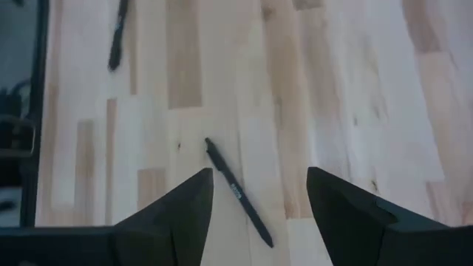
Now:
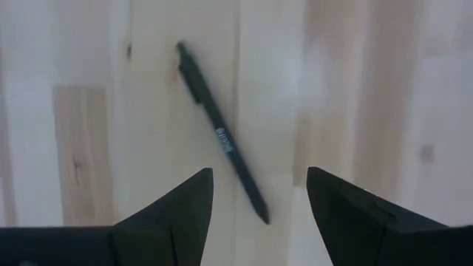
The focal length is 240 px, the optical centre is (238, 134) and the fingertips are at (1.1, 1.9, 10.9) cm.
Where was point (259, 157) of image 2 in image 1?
[260, 200]
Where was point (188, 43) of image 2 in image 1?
[211, 138]
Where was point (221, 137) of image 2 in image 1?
[234, 189]
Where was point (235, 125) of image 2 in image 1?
[242, 181]
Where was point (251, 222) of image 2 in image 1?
[260, 247]
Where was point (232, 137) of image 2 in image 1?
[241, 188]
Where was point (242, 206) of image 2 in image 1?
[253, 234]
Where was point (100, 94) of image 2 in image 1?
[162, 173]
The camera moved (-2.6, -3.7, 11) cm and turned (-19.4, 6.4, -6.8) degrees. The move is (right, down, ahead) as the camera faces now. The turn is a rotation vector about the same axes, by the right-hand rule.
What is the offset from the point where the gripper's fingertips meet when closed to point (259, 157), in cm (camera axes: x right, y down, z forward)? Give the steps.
Match in image 1: (260, 200)
Lens distortion: small
With the camera's turn undone = (260, 200) rotated by (19.4, -6.4, 6.8) degrees = (230, 118)
Shift in y = 118 - 157 = -39 px
Pixels from centre = 118 - 134 = -16 px
Depth = (focal length × move down - pixels from centre × move ahead) / shift = (240 × (-3.7) - (-16) × 11) / (-39) = (-888 - (-176)) / (-39) = -712 / (-39) = 18.3 cm
Right of the camera = (x - centre x) × depth / focal length = (259 - 238) × 18.3 / 240 = 1.6 cm
Down from the camera = (y - centre y) × depth / focal length = (157 - 134) × 18.3 / 240 = 1.8 cm
Offset = (right, down, depth) - fingertips = (1.6, 1.8, 18.3) - (1.1, 1.9, 10.9) = (0.5, -0.1, 7.4) cm
Between the fingers? no
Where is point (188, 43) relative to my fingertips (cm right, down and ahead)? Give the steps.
Match in image 1: (211, 138)
Lens distortion: small
With the camera's turn undone = (211, 138) rotated by (19.4, -6.4, 6.8) degrees = (186, 48)
Shift in y = 48 - 43 = 5 px, too small to triangulate
Depth by eye ≈ 16.7 cm
Right of the camera = (x - centre x) × depth / focal length = (188 - 238) × 16.7 / 240 = -3.5 cm
Down from the camera = (y - centre y) × depth / focal length = (43 - 134) × 16.7 / 240 = -6.3 cm
Offset = (right, down, depth) - fingertips = (-3.5, -6.3, 16.7) - (1.1, 1.9, 10.9) = (-4.6, -8.2, 5.8) cm
Between the fingers? no
